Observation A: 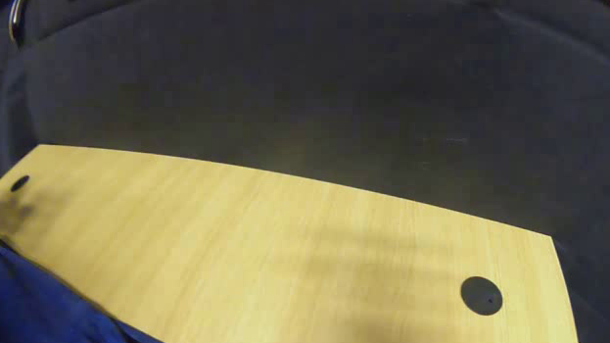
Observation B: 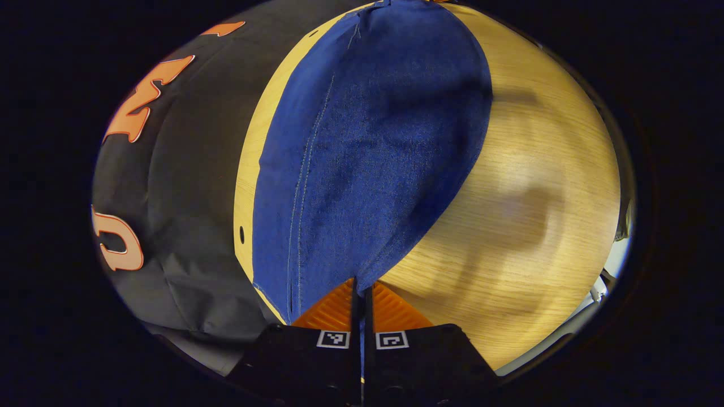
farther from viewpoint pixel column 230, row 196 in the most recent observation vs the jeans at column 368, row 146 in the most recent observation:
pixel column 230, row 196 in the most recent observation
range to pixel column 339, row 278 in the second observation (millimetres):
158
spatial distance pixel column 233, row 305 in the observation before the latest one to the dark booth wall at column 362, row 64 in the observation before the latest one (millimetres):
279
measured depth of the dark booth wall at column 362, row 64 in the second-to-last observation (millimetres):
276
